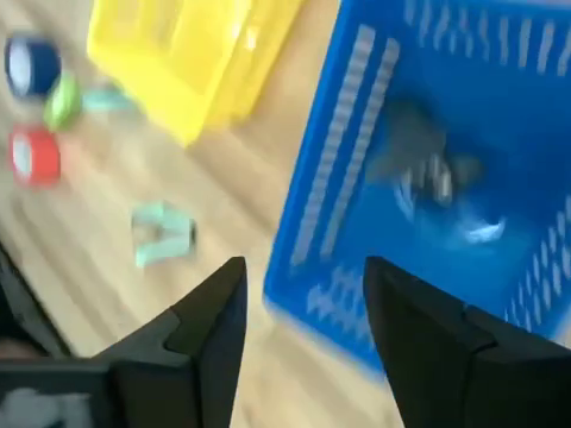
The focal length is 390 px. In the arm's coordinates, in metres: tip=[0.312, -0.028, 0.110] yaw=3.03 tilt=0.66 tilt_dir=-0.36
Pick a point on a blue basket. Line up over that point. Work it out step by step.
Blue basket: at (534, 76)
Going straight down, the gripper lands at: (431, 214)
Gap right in the picture ≈ 0.037 m
Gap up in the picture ≈ 0.065 m
Picture right, in the arm's axes = (cos(yaw), sin(yaw)) = (cos(3.03), sin(3.03)) = (-0.994, 0.111)
Picture up, in the arm's axes = (-sin(yaw), cos(yaw)) = (-0.111, -0.994)
Move = gap right × picture right + gap up × picture up = 0.037 × (-0.994, 0.111) + 0.065 × (-0.111, -0.994) = (-0.044, -0.061) m
Target = tip + move = (0.312, -0.028) + (-0.044, -0.061) = (0.268, -0.089) m
Distance to move = √((-0.044)² + (-0.061)²) = 0.075 m
Lined up before moving (within 0.02 m)? 0.075 ≥ 0.02, so no
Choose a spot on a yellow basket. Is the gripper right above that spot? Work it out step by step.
Yellow basket: at (188, 51)
Going straight down, the gripper lands at: (431, 214)
Gap right in the picture ≈ -0.168 m
Gap up in the picture ≈ 0.096 m
Picture right, in the arm's axes = (cos(yaw), sin(yaw)) = (cos(3.03), sin(3.03)) = (-0.994, 0.111)
Picture up, in the arm's axes = (-sin(yaw), cos(yaw)) = (-0.111, -0.994)
Move = gap right × picture right + gap up × picture up = -0.168 × (-0.994, 0.111) + 0.096 × (-0.111, -0.994) = (0.156, -0.114) m
Target = tip + move = (0.312, -0.028) + (0.156, -0.114) = (0.468, -0.142) m
Distance to move = √(0.156² + (-0.114)²) = 0.193 m
Lined up (within 0.02 m)? 0.193 ≥ 0.02, so no
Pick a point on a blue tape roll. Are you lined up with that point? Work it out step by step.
Blue tape roll: at (32, 58)
Going straight down, the gripper lands at: (431, 214)
Gap right in the picture ≈ -0.355 m
Gap up in the picture ≈ 0.109 m
Picture right, in the arm's axes = (cos(yaw), sin(yaw)) = (cos(3.03), sin(3.03)) = (-0.994, 0.111)
Picture up, in the arm's axes = (-sin(yaw), cos(yaw)) = (-0.111, -0.994)
Move = gap right × picture right + gap up × picture up = -0.355 × (-0.994, 0.111) + 0.109 × (-0.111, -0.994) = (0.341, -0.148) m
Target = tip + move = (0.312, -0.028) + (0.341, -0.148) = (0.653, -0.176) m
Distance to move = √(0.341² + (-0.148)²) = 0.372 m
Lined up (within 0.02 m)? 0.372 ≥ 0.02, so no
